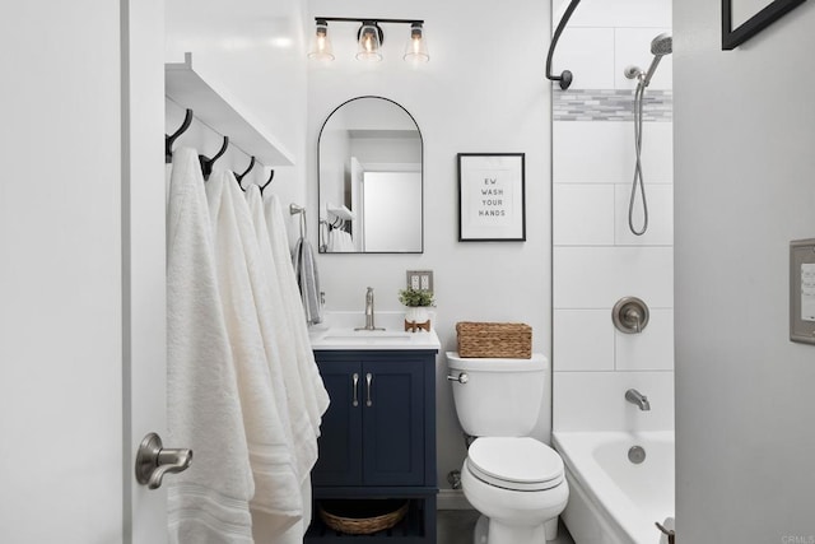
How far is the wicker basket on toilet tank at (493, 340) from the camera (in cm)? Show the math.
Endpoints: (456, 339), (532, 340)
Actual size ≈ 35.4 cm
Size in the image = √((532 − 456)² + (340 − 339)²) = 76 px
Focal length ≈ 450 px
Depth = focal length × actual size / size in the image = 450 × 35.4 / 76 = 209.6 cm
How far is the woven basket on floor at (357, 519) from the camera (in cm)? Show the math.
Endpoints: (318, 512), (406, 512)
Actual size ≈ 35.7 cm
Size in the image = 406 − 318 = 88 px
Depth = focal length × actual size / size in the image = 450 × 35.7 / 88 = 182.6 cm
